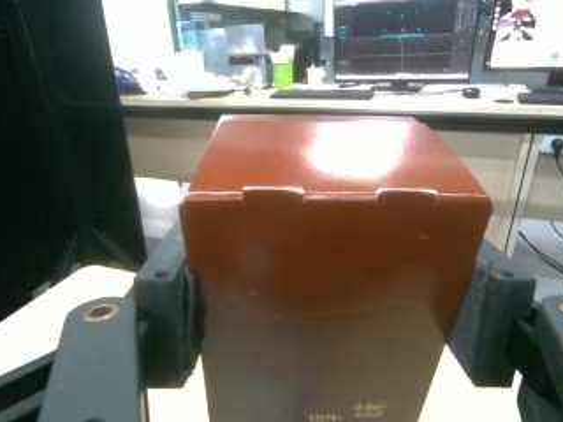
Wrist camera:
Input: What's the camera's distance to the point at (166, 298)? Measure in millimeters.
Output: 71 millimeters
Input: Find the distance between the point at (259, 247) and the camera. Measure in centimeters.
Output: 7.3 centimeters
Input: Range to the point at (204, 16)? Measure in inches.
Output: 158.9 inches
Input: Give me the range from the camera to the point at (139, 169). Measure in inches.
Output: 78.5 inches
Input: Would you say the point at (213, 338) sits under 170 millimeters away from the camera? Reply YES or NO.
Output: YES
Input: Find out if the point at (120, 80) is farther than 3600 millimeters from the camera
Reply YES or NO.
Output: NO
